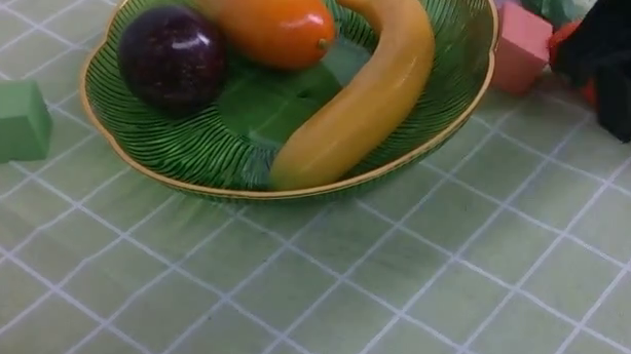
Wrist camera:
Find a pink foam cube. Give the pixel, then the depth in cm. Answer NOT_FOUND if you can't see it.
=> (522, 47), 52.9 centimetres
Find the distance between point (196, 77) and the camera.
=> 52.2 centimetres
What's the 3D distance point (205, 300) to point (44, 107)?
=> 16.8 centimetres
